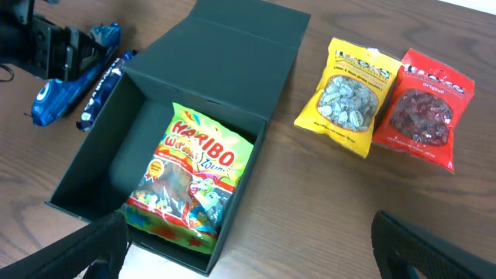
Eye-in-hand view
[request] If x were measured rightward from the left edge, which of the blue packet seen at column 109, row 80 and the image centre would have the higher x, the object or the centre?
[reply] The centre
[request] Which would a vertical shutter slit moving right-to-left across the frame expose first, the red snack packet seen at column 432, row 94 or the lid seen at column 222, row 56?
[reply] The red snack packet
[request] With a barrier placed midway between the red snack packet seen at column 432, row 94 and the blue packet seen at column 109, row 80, which side of it in the image, right or left, would the arm reach to grab the blue packet seen at column 109, row 80?
[reply] Left
[request] Seen from the wrist camera, if the arm fetches the yellow snack packet seen at column 338, row 113 and brings it back to the gripper's starting point, is the trip out a move to the left?
[reply] No
